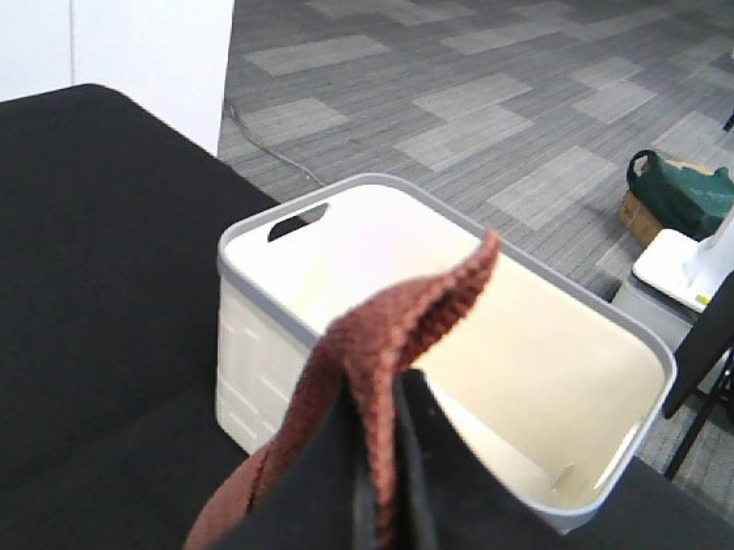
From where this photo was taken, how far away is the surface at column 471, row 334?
Approximately 0.714 m.

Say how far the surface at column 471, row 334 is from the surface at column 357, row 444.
Close to 0.637 m.

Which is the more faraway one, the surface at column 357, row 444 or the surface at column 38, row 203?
The farther one is the surface at column 38, row 203.

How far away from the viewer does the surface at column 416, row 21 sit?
Its depth is about 4.363 m.

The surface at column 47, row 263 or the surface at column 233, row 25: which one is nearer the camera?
The nearer one is the surface at column 47, row 263.

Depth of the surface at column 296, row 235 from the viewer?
About 0.651 m from the camera.

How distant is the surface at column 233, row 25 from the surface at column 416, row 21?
1.370 m or so.

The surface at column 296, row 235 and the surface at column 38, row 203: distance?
roughly 0.415 m

